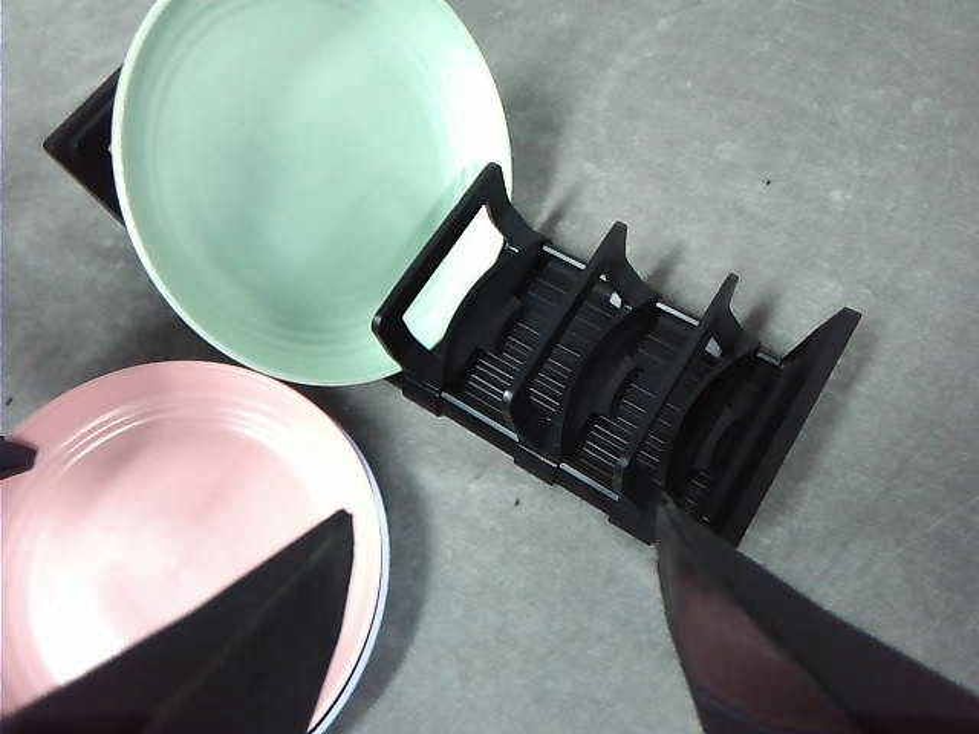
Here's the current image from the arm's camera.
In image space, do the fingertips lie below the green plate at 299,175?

Yes

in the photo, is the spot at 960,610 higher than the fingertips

No

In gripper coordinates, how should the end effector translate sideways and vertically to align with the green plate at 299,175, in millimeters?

Left by 98 mm, up by 37 mm

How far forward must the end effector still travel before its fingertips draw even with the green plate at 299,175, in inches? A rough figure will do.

9 in

